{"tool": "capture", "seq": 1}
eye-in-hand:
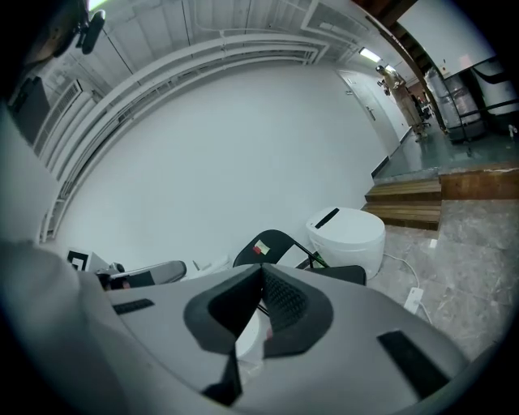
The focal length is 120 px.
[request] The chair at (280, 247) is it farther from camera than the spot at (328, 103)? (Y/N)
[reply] N
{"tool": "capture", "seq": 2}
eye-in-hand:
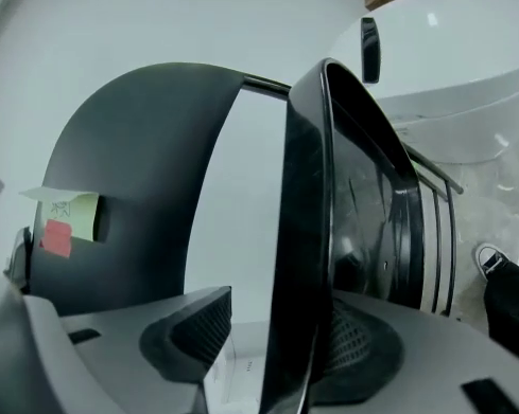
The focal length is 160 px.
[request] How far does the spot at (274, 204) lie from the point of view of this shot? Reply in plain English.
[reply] Measured from the camera, the spot at (274, 204) is 0.618 m away.
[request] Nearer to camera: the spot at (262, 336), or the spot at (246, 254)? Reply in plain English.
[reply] Looking at the spot at (262, 336) and the spot at (246, 254), the camera sits closer to the spot at (262, 336).
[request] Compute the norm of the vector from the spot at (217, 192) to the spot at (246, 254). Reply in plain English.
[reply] The estimated distance from the spot at (246, 254) to the spot at (217, 192) is 0.269 m.
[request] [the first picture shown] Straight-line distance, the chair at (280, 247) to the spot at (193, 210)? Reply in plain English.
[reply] distance from the chair at (280, 247) to the spot at (193, 210) is roughly 0.878 m
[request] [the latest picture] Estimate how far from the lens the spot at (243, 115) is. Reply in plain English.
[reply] From the lens, the spot at (243, 115) is about 0.524 m away.
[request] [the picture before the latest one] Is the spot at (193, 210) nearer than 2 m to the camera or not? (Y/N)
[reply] Y
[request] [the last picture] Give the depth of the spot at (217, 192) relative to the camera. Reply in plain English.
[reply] The spot at (217, 192) appears at a camera distance of 0.557 m.
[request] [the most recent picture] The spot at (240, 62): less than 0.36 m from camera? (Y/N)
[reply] N
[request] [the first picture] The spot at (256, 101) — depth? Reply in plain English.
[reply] In camera coordinates, the spot at (256, 101) has a depth of 1.203 m.
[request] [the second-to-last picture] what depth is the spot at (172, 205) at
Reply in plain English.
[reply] As far as I can tell, the spot at (172, 205) is 1.054 m from the camera.
